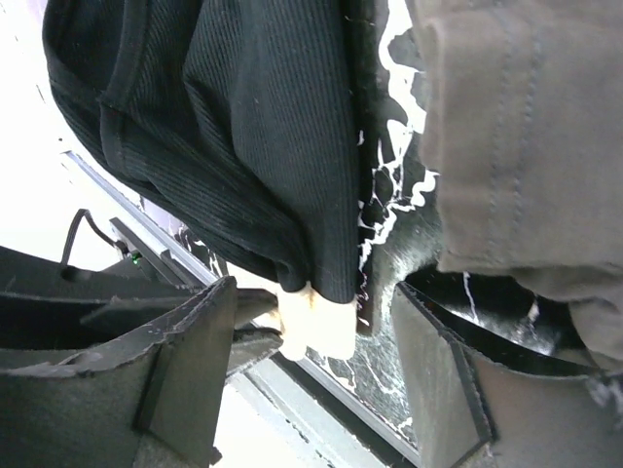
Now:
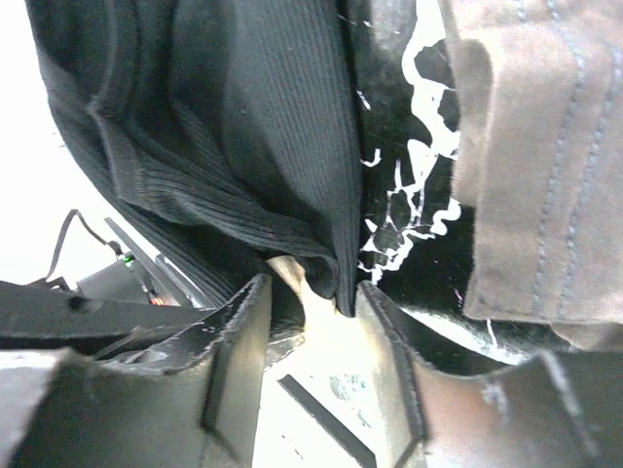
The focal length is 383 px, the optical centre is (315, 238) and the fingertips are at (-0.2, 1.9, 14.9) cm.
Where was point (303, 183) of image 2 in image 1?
[303, 173]
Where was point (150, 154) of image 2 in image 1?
[149, 138]
